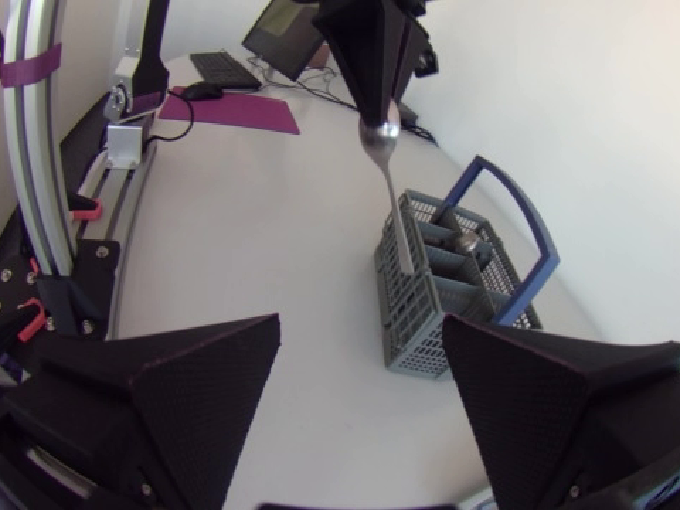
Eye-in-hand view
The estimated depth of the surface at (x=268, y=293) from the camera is 0.376 m.
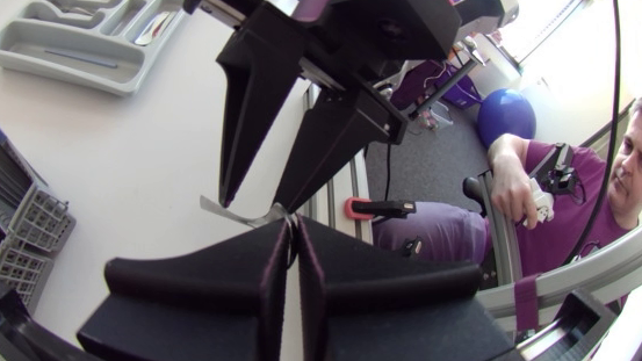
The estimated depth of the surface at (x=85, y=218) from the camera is 0.210 m.
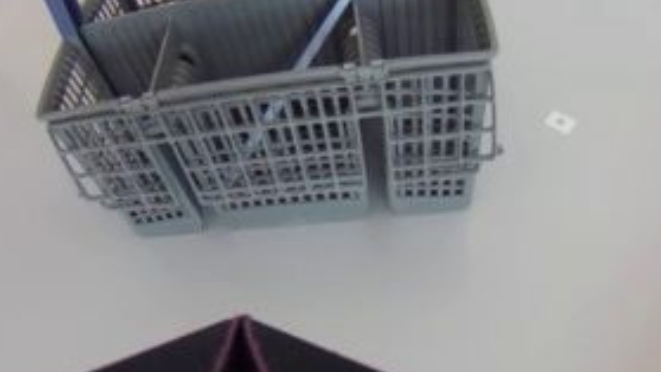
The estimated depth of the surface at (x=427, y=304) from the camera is 0.279 m.
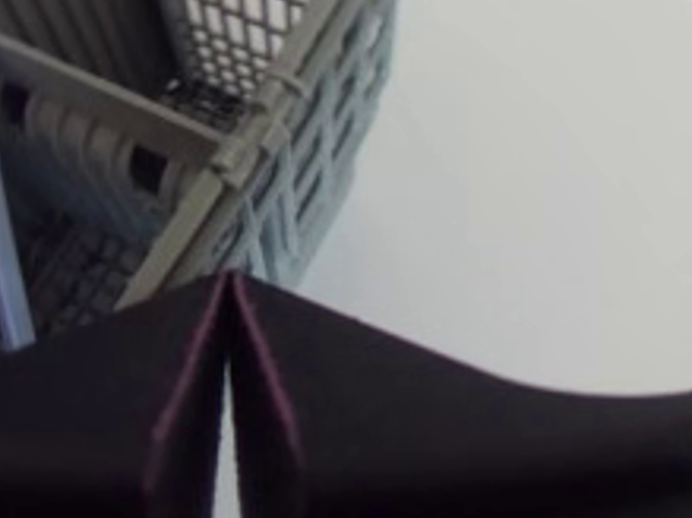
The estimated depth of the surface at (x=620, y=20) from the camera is 0.261 m.
